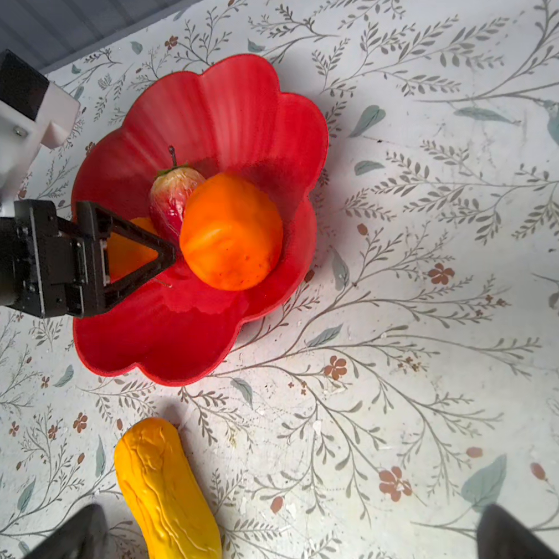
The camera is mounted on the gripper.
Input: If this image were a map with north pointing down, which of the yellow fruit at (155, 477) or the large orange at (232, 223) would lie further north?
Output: the yellow fruit
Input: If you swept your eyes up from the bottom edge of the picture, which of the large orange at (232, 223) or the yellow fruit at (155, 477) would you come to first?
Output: the yellow fruit
